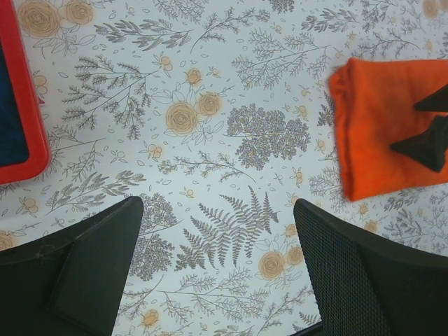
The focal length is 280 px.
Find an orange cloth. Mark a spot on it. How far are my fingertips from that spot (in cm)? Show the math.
Where the fingertips would meet: pixel (216, 203), depth ~ 14.9 cm
Orange cloth: pixel (375, 94), depth ~ 41.5 cm
Forward = object depth - fingertip depth = 41.5 - 14.9 = 26.6 cm
Right of the fingertips ~ 24.1 cm
Down from the fingertips ~ -13.3 cm
Total distance = sqrt(forward**2 + right**2 + down**2) = sqrt(26.6**2 + 24.1**2 + (-13.3)**2) = 38.3 cm
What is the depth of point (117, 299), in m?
0.118
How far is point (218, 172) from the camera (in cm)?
35.8
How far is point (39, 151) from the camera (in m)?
0.228
